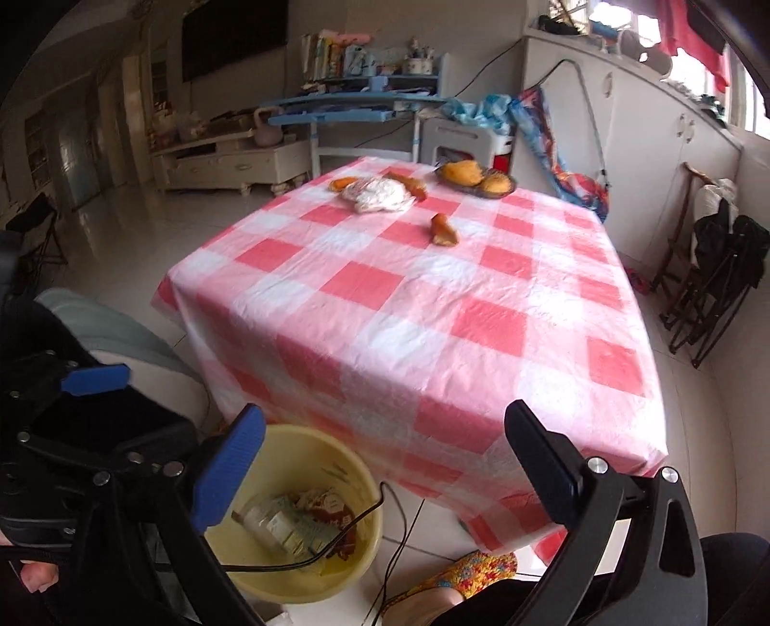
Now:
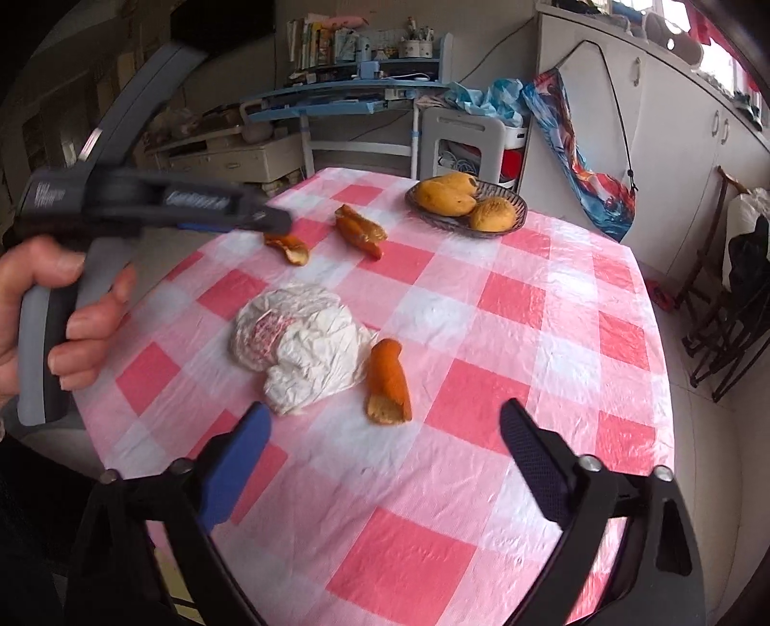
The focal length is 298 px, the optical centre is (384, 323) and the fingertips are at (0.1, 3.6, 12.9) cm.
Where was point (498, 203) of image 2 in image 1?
[498, 177]
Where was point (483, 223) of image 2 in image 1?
[489, 187]
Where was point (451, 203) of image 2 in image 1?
[467, 177]
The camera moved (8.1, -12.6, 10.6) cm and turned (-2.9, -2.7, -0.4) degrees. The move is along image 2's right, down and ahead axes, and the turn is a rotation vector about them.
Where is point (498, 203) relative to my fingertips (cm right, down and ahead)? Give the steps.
Same point in image 1: (498, 177)
Lens distortion: too large to triangulate
Depth by eye ~ 28.8 cm
Right of the camera ~ 12.4 cm
Down from the camera ~ -13.1 cm
Offset = (right, down, depth) - fingertips = (12.4, -13.1, 28.8) - (0.1, 3.6, 12.9) = (12.3, -16.7, 15.9) cm
Between the fingers? no
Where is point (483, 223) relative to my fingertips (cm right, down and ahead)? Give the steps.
Same point in image 1: (489, 187)
Lens distortion: too large to triangulate
Depth by eye ~ 28.5 cm
Right of the camera ~ 10.3 cm
Down from the camera ~ -10.5 cm
Offset = (right, down, depth) - fingertips = (10.3, -10.5, 28.5) - (0.1, 3.6, 12.9) = (10.2, -14.1, 15.6) cm
Between the fingers? no
